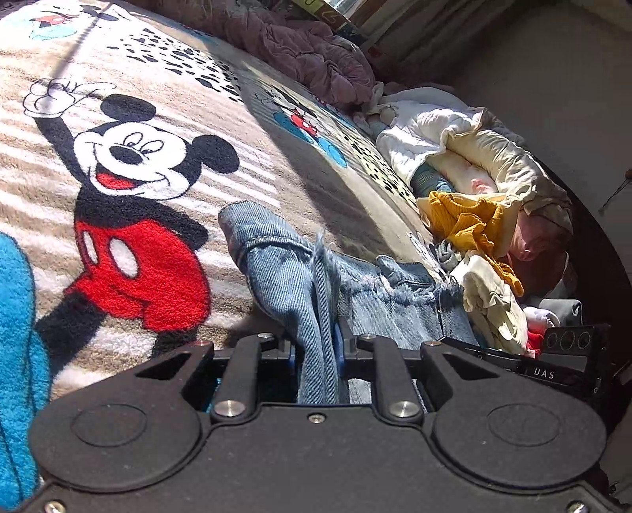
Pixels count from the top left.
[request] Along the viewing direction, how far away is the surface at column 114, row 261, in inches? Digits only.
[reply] 5.2
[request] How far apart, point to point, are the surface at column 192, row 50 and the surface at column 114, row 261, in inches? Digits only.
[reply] 25.1
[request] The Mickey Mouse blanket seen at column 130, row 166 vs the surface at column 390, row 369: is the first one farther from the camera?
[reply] yes
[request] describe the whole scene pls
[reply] A black gripper is at the bottom of the view, over a bed with a plush cartoon-print blanket, and some blue denim lies at its jaws. A pile of clothes and fabric in white, yellow and other colors sits to the right. Sunlight falls across the bed, and there's a plain wall behind.
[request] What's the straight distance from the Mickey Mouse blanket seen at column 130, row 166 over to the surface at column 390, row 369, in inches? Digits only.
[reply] 8.5
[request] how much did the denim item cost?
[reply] Can't tell from the photo.
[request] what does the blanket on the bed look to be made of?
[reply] It looks like a soft, plush synthetic fleece.
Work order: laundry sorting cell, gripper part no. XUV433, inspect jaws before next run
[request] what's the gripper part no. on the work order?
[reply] XUV433
